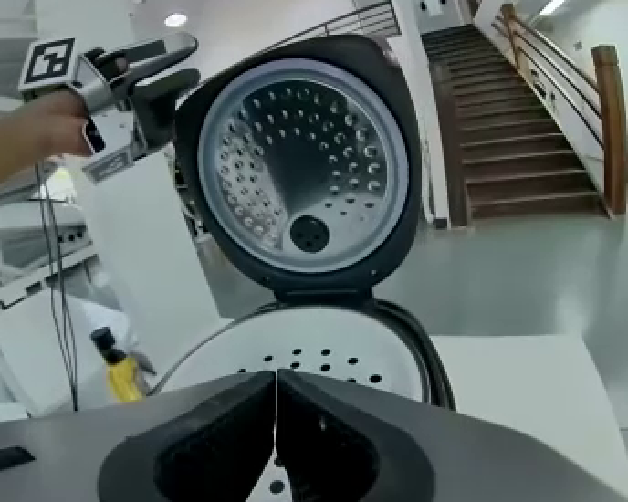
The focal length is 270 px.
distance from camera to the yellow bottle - 13.3 in
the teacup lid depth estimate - not in this picture
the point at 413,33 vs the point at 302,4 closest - the point at 413,33
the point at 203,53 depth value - 234.9 in
